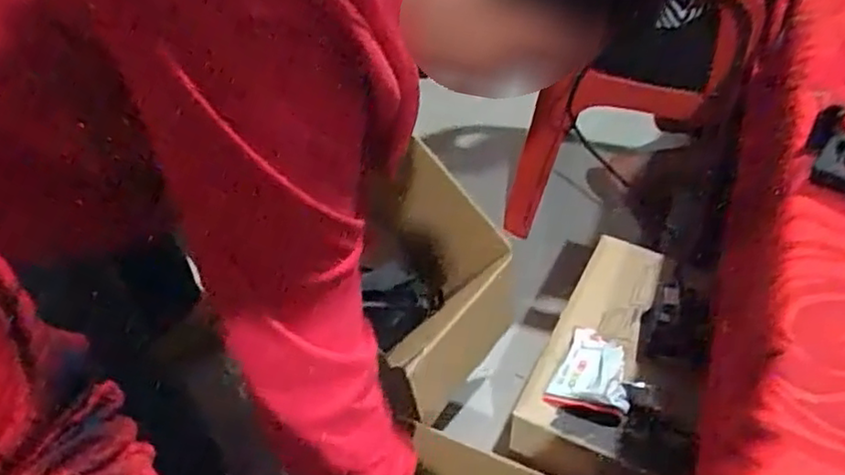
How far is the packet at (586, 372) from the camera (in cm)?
77.8
